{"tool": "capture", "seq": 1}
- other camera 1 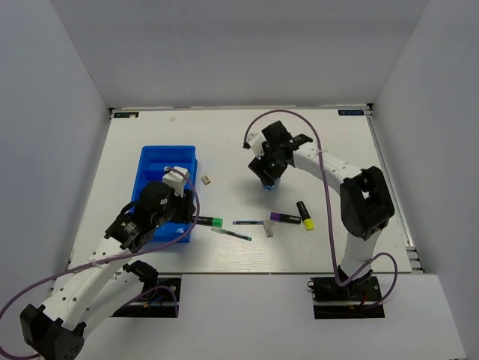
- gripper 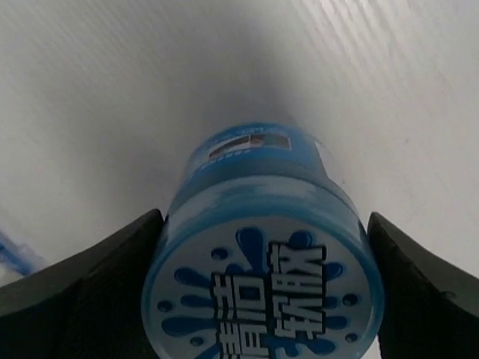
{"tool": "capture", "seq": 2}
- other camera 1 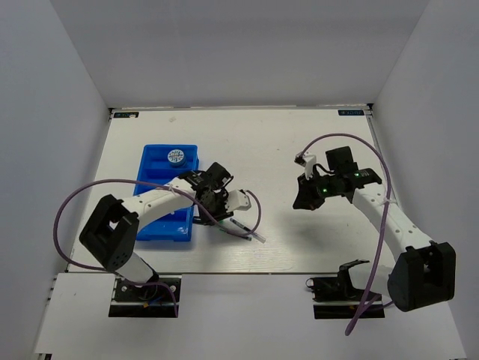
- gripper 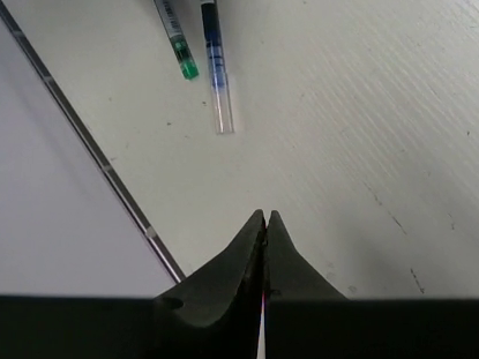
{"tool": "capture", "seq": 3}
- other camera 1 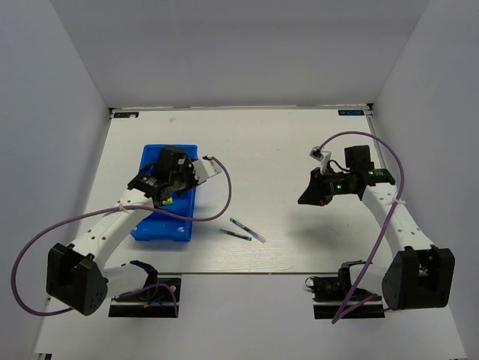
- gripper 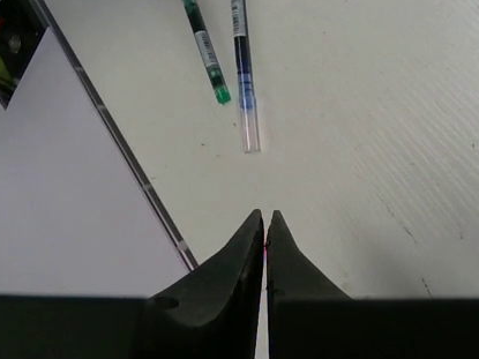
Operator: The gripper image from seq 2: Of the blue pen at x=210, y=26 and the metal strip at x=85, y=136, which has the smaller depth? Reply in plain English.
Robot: The blue pen.
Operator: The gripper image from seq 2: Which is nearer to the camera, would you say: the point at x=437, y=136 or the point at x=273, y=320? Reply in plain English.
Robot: The point at x=273, y=320 is closest.
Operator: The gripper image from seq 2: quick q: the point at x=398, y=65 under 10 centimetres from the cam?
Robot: No.
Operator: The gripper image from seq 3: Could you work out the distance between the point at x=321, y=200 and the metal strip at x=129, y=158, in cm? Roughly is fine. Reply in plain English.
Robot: I'd say 19 centimetres.
